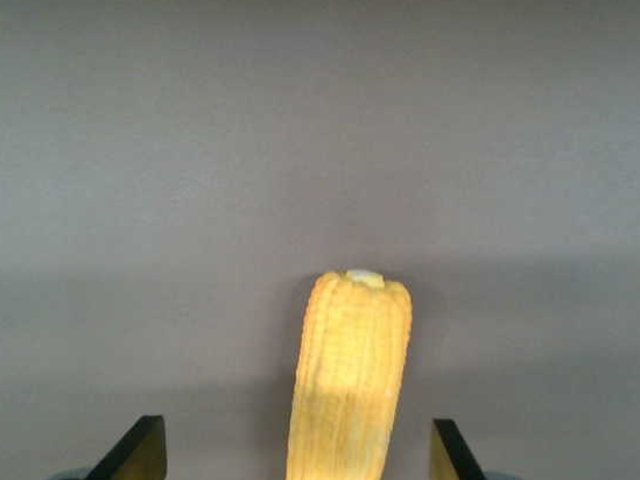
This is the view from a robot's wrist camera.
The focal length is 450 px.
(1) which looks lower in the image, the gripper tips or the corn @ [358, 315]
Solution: The gripper tips.
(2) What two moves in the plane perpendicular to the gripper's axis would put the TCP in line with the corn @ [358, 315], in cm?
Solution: Right by 2.3 cm / up by 3.3 cm.
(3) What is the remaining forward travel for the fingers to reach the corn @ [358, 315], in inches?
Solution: Roughly 1.6 in.
